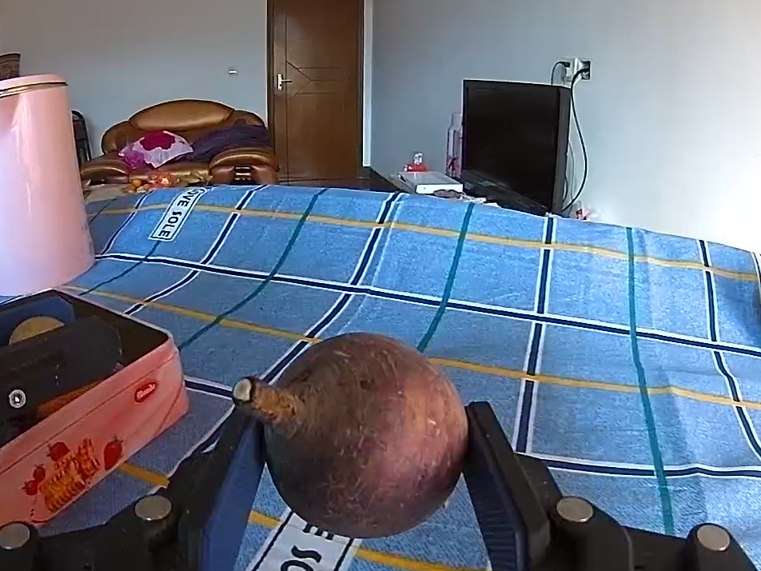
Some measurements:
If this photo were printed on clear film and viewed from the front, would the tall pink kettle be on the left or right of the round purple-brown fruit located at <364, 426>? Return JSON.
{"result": "left"}
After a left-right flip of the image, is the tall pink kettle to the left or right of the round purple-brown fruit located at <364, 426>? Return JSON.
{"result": "right"}
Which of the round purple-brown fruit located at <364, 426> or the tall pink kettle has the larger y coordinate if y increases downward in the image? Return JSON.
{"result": "the round purple-brown fruit"}
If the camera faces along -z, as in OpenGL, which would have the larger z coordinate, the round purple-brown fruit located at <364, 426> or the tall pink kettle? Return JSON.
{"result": "the round purple-brown fruit"}
